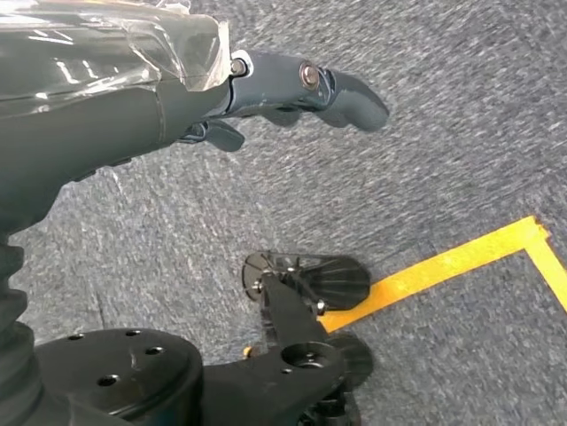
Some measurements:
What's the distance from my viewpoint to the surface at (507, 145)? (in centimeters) 53.2 cm
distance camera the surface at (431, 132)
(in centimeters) 55.8 cm
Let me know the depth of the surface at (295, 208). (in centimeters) 62.1 cm
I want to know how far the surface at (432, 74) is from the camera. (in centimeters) 55.0 cm
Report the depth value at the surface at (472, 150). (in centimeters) 54.5 cm
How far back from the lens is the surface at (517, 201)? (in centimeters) 53.5 cm
